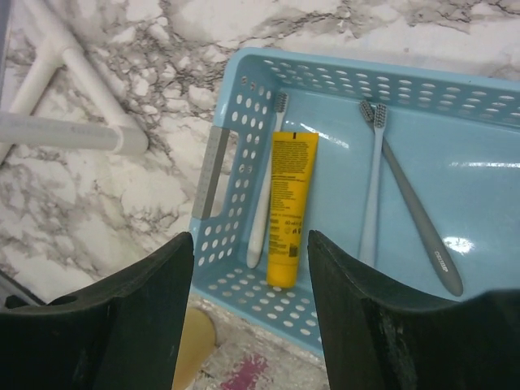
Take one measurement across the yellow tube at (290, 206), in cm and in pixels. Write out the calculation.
True size ≈ 14.9 cm
Edges: (285, 287), (296, 132)
Apparent size = √((296 − 285)² + (287 − 132)²) = 155 px
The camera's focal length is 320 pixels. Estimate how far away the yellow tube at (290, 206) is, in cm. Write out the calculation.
Distance = focal length × true size / apparent size = 320 × 14.9 / 155 = 30.8 cm
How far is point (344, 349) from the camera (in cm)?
8.4
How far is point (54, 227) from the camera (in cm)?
47.7
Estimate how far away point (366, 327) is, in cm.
6.5
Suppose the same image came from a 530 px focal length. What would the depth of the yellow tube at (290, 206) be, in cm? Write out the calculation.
Distance = focal length × true size / apparent size = 530 × 14.9 / 155 = 50.9 cm
